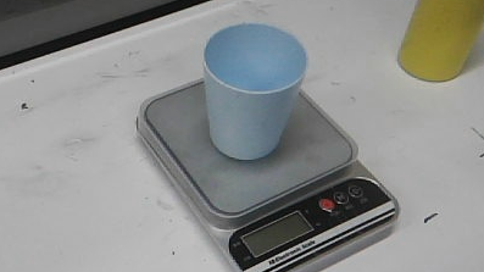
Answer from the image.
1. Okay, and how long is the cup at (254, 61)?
10.0 cm
